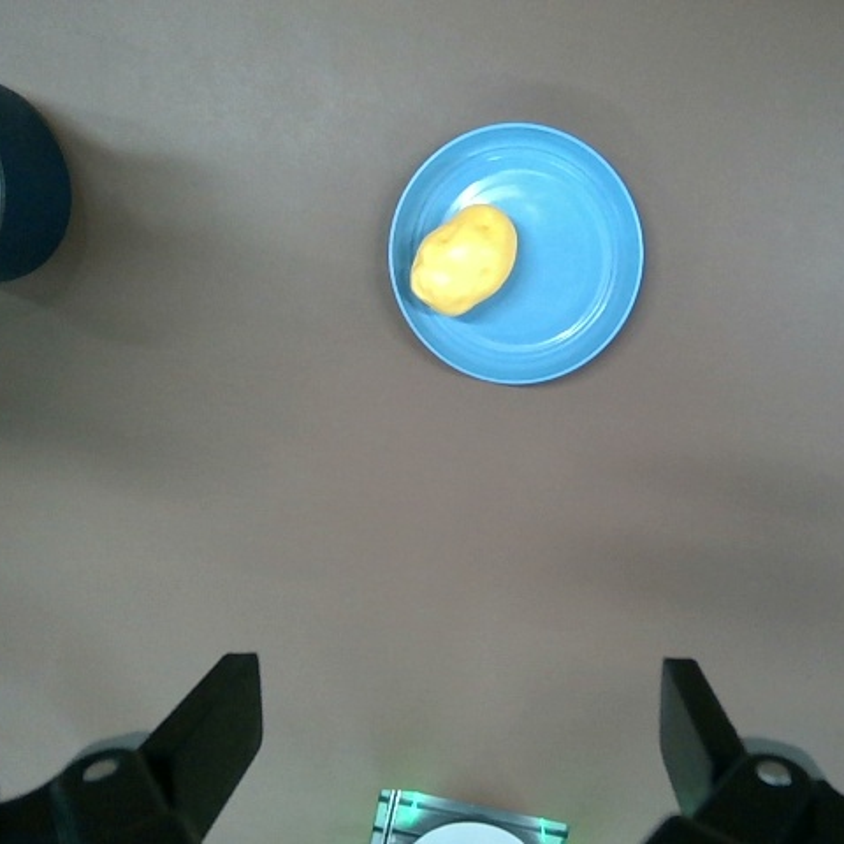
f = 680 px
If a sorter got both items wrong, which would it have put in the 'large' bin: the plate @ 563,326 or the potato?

the potato

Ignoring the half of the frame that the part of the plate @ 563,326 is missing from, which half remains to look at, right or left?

right

